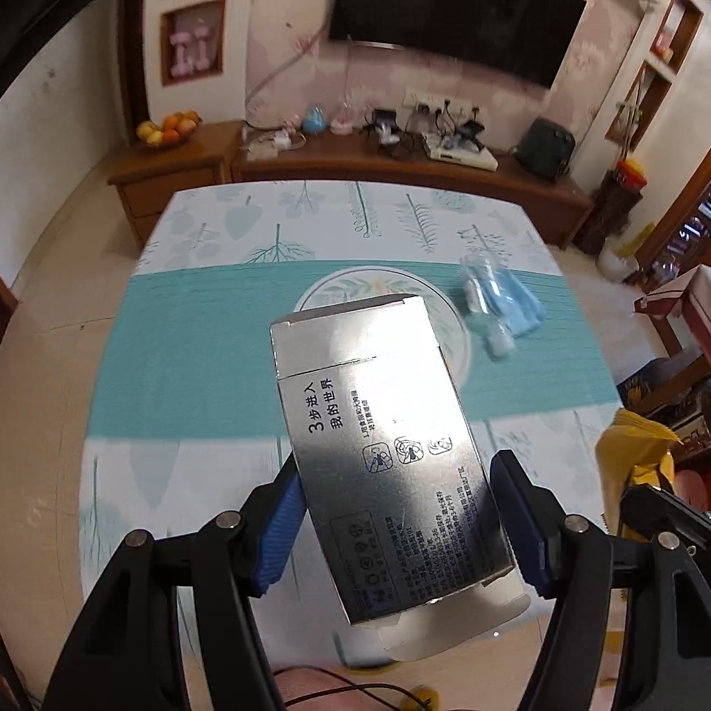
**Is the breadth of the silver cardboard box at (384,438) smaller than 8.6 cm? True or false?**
true

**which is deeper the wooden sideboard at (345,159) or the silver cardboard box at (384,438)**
The farther one is the wooden sideboard.

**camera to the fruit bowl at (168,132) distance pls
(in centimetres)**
Close to 77.8 cm.

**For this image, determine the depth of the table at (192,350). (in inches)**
That's 12.3 in.

